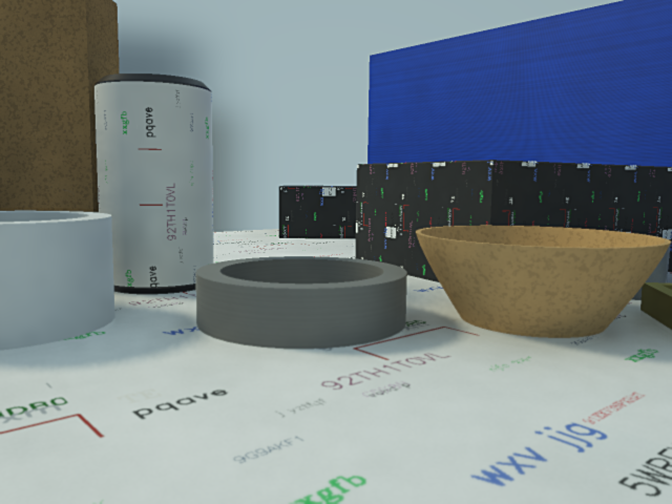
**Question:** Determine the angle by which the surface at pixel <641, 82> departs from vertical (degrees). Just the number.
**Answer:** 0

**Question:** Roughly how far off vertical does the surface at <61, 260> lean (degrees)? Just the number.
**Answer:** 0

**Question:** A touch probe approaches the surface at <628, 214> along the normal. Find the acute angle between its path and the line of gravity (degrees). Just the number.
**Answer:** 90

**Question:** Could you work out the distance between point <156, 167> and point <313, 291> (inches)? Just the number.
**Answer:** 5.7

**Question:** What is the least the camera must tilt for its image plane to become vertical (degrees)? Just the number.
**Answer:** 7

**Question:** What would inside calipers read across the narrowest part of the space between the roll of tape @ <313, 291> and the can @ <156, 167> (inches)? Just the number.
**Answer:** 1.8

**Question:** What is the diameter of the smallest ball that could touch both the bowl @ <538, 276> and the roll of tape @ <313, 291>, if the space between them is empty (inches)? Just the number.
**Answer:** 0.5

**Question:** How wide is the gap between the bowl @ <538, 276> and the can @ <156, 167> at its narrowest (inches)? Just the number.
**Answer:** 5.1

